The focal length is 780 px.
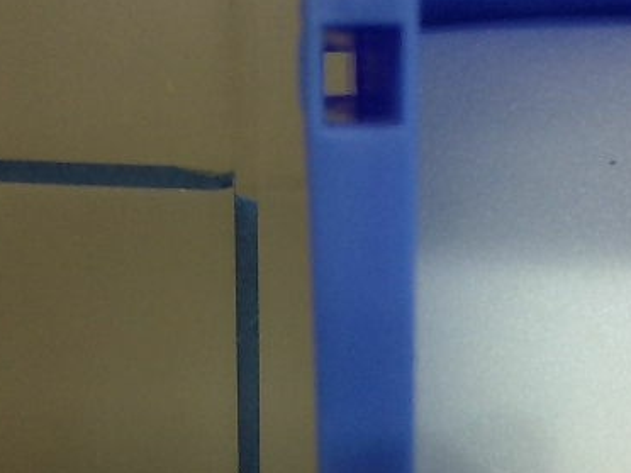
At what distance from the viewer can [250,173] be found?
336 millimetres

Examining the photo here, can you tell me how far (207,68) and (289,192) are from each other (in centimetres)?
6.1

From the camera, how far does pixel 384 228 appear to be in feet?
0.29

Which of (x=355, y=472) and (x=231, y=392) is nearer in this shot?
(x=355, y=472)

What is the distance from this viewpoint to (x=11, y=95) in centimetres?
33.7

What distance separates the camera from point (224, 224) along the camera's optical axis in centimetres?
34.0

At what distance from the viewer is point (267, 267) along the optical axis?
34.2cm

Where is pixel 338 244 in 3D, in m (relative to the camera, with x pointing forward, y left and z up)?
(0.089, -0.003, -0.001)

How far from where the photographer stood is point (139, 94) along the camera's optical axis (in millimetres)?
333

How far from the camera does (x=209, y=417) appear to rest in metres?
0.36

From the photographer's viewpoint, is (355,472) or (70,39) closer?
(355,472)

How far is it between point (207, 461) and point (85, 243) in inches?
4.51

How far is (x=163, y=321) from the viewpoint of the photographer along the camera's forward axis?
1.148 feet

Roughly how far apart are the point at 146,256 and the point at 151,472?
10.3cm

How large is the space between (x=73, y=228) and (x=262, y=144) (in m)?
0.09

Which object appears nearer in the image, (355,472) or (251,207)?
(355,472)

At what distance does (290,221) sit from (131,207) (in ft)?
0.23

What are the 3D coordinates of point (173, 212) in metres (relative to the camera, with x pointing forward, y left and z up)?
(0.341, 0.061, 0.010)

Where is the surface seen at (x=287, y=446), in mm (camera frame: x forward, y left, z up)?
(356, 13, -97)

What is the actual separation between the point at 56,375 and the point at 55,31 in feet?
0.49

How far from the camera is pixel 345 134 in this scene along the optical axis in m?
0.09
